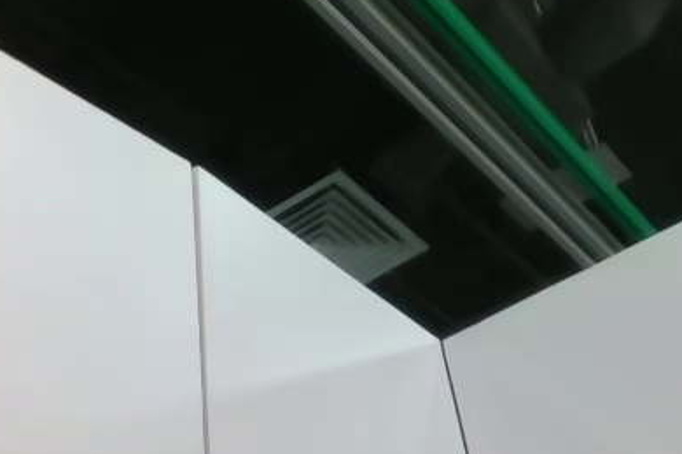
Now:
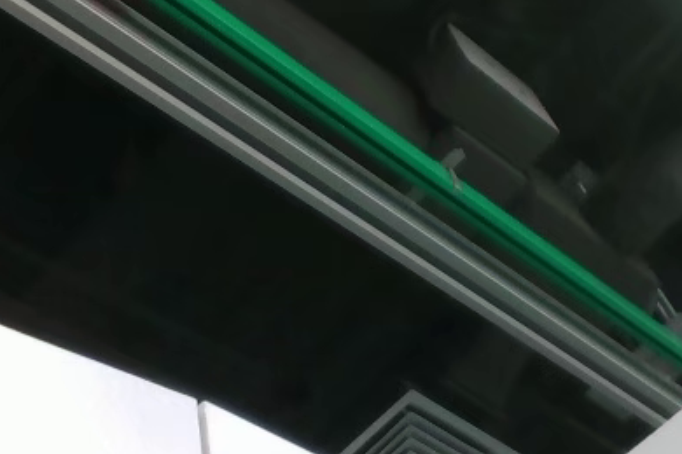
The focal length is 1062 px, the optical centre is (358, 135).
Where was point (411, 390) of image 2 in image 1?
[338, 170]
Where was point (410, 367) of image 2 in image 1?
[340, 149]
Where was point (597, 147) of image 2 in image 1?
out of view
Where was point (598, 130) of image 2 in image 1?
out of view
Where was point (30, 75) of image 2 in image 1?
out of view
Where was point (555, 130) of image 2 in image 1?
out of view
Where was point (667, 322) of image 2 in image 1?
[589, 149]
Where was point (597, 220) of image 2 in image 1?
[548, 42]
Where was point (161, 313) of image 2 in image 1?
[106, 53]
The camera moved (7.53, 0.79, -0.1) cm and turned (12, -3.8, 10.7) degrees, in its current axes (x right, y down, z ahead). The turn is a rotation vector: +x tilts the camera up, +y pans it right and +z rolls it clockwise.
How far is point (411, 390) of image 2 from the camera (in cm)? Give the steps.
Same point in image 1: (338, 170)
Lens distortion: small
Without the rotation = (338, 170) rotated by (-12, 3.8, -10.7) degrees = (437, 393)
Shift in x = 437 − 411 = 26 px
Pixels from centre = 437 − 358 = 79 px
Depth = (focal length × move right − pixels from centre × move ahead) ÷ shift = (1062 × 7.53 − 79 × (-0.1)) ÷ 26 = (7996.86 − (-7.9)) ÷ 26 = 8004.76 ÷ 26 = 307.9 cm
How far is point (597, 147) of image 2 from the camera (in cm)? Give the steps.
Same point in image 1: out of view, so can't triangulate
Estimated depth ≈ 336.5 cm
